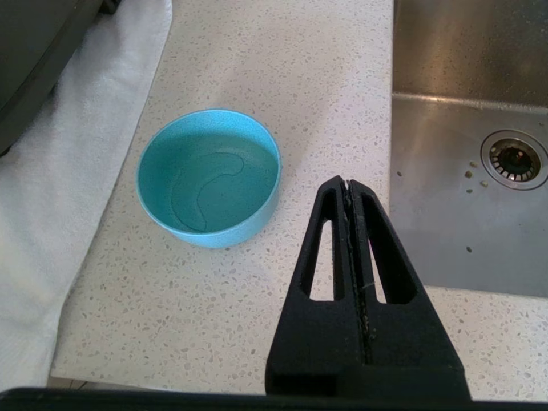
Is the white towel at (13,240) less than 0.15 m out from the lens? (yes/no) No
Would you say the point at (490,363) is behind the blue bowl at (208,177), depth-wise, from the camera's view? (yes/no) No
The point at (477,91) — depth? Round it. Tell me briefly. Approximately 0.62 m.
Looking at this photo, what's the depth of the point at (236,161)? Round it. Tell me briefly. Approximately 0.34 m.
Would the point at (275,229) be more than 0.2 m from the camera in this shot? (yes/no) Yes
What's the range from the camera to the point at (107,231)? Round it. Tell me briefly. Roughly 0.34 m.
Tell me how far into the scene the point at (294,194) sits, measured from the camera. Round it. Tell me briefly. 0.34 m or so.
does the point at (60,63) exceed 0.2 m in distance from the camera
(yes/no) Yes
